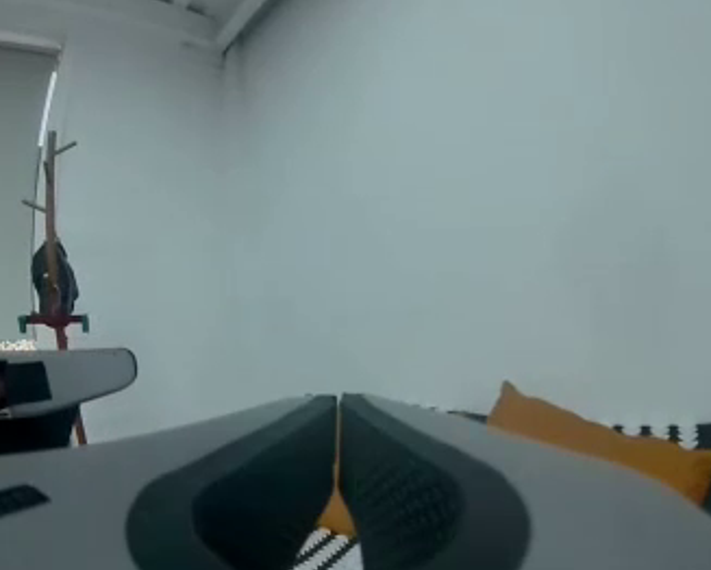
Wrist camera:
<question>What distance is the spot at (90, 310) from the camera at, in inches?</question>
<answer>The depth is 50.1 inches.</answer>
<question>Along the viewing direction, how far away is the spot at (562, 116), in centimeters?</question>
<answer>Looks like 70.6 centimeters.</answer>
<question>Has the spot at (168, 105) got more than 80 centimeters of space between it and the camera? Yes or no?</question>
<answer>Yes.</answer>
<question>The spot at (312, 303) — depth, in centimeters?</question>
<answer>I'd estimate 138.3 centimeters.</answer>
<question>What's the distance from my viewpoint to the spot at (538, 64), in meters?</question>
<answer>The depth is 0.717 meters.</answer>
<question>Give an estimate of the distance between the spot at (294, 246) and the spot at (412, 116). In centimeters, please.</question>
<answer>It comes to 75.2 centimeters.</answer>
